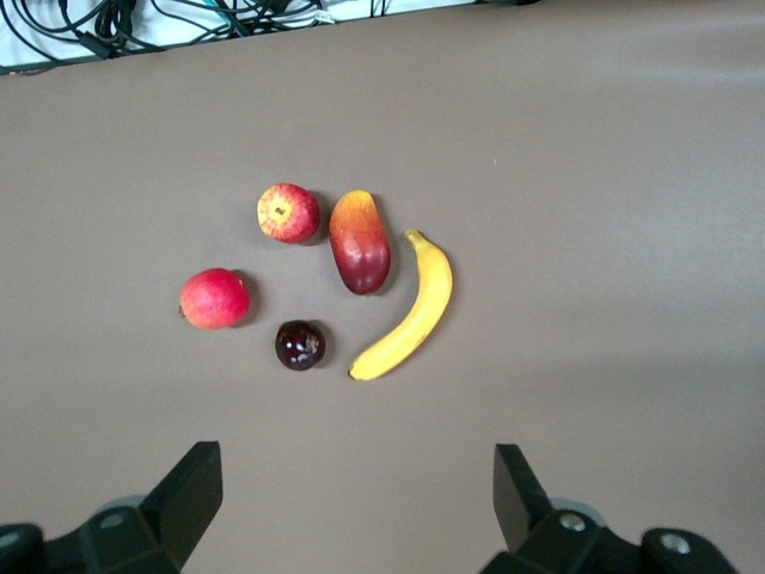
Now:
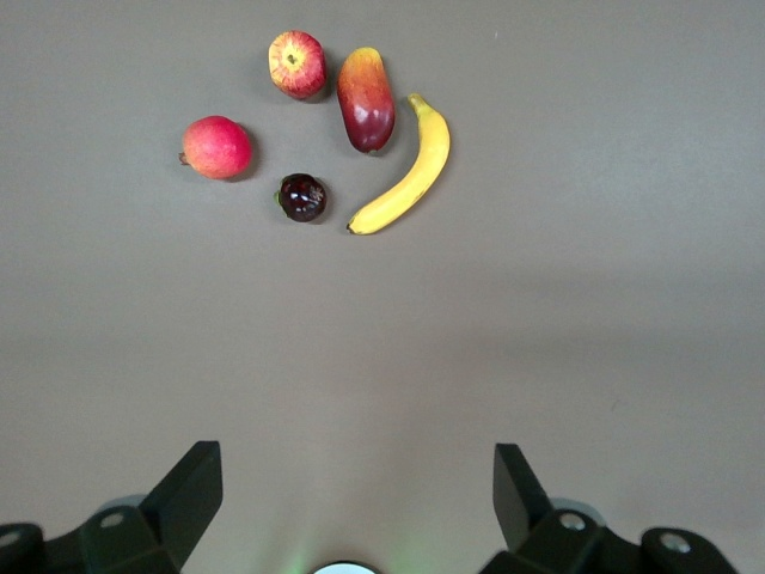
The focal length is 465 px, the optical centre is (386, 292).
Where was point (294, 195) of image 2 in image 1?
[289, 345]
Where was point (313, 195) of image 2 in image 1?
[308, 344]
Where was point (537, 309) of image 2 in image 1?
[573, 458]
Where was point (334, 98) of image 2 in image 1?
[329, 241]
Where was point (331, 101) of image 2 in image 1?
[328, 242]
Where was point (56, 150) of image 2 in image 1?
[76, 305]
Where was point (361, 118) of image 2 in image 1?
[353, 263]
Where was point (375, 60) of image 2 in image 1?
[365, 203]
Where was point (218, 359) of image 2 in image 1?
[222, 513]
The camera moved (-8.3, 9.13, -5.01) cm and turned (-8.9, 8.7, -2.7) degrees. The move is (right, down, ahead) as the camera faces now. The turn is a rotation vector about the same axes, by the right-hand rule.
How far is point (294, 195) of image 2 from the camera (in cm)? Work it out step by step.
Match in image 1: (289, 345)
Lens distortion: small
Corrected for the turn = (289, 345) rotated by (8.9, -8.7, 2.7) degrees = (212, 267)
Parallax in x = 212 - 294 = -82 px
Pixels from centre = 212 - 386 = -174 px
Depth = (focal length * move right - pixels from centre * move ahead) / parallax = (465 * (-8.3) - (-174) * (-5.01)) / (-82) = (-3859.5 - 871.74) / (-82) = -4731.24 / (-82) = 57.7 cm
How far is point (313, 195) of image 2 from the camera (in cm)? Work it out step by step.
Match in image 1: (308, 344)
Lens distortion: small
Corrected for the turn = (308, 344) rotated by (8.9, -8.7, 2.7) degrees = (233, 266)
Parallax in x = 233 - 313 = -80 px
Pixels from centre = 233 - 386 = -153 px
Depth = (focal length * move right - pixels from centre * move ahead) / parallax = (465 * (-8.3) - (-153) * (-5.01)) / (-80) = (-3859.5 - 766.53) / (-80) = -4626.03 / (-80) = 57.8 cm
